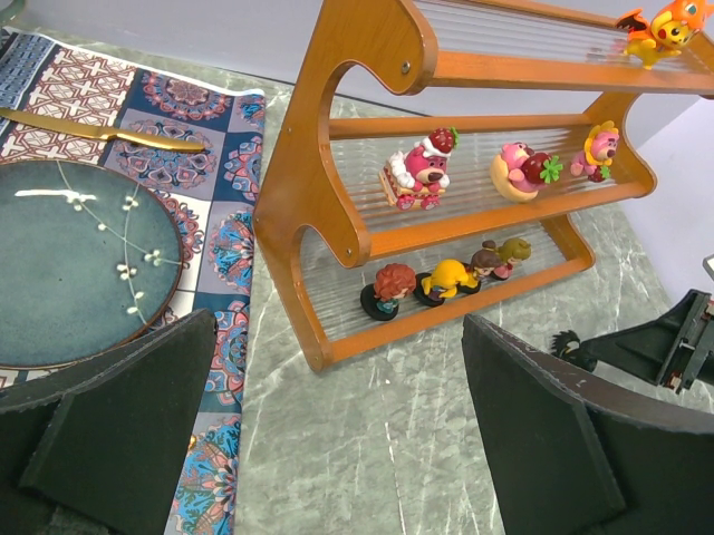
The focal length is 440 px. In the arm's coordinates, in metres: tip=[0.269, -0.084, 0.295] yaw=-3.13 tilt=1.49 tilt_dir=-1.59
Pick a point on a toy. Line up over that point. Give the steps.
Toy: at (413, 177)
Going straight down, the gripper lands at: (219, 465)
Offset right in the image ~ 0.092 m
Offset up in the image ~ 0.198 m
Image right, in the arm's axes = (cos(yaw), sin(yaw)) = (cos(-3.13), sin(-3.13)) = (-1.000, -0.012)
Image up, in the arm's axes = (-sin(yaw), cos(yaw)) = (0.012, -1.000)
Move = offset right * image right + offset up * image up = 0.092 * (-1.000, -0.012) + 0.198 * (0.012, -1.000) = (-0.090, -0.199) m
Goal = tip + move = (0.269, -0.084) + (-0.090, -0.199) = (0.179, -0.283) m
Length of the move = sqrt((-0.090)**2 + (-0.199)**2) = 0.218 m
Already lined up (within 0.02 m)? 0.218 >= 0.02, so no
